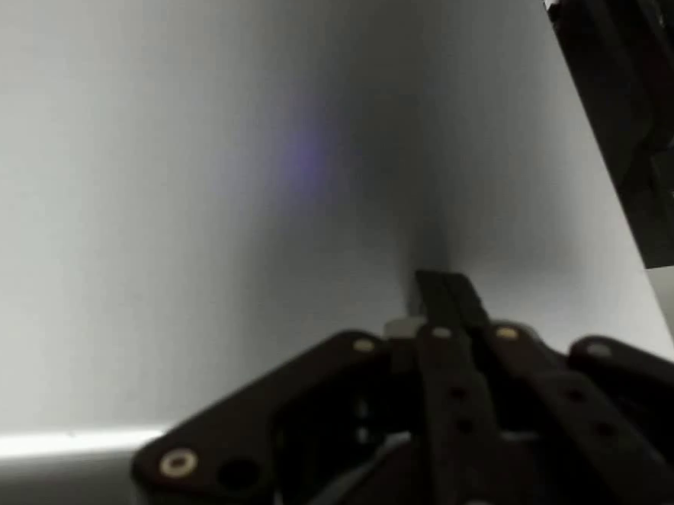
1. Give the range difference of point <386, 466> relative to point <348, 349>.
-1.1 in.
